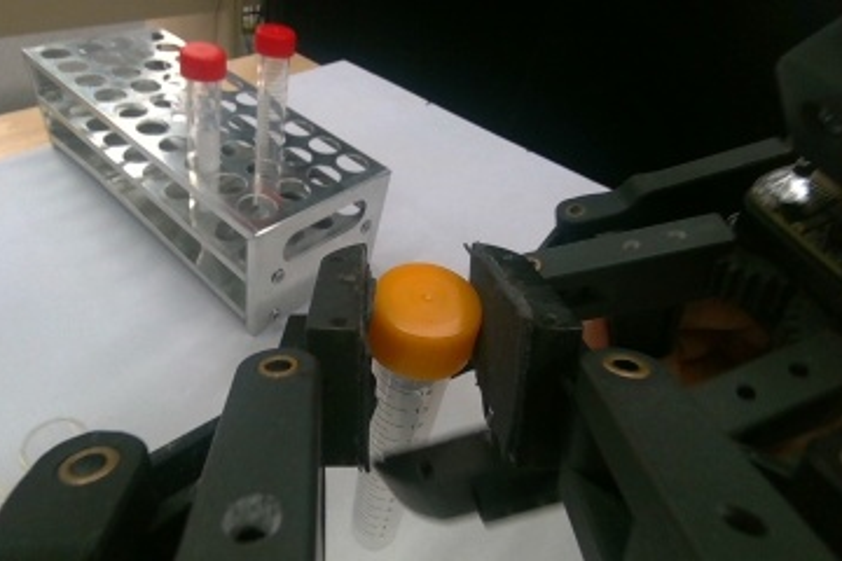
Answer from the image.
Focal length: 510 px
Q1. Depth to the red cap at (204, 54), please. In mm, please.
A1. 227 millimeters

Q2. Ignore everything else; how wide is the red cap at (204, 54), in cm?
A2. 1.9 centimeters

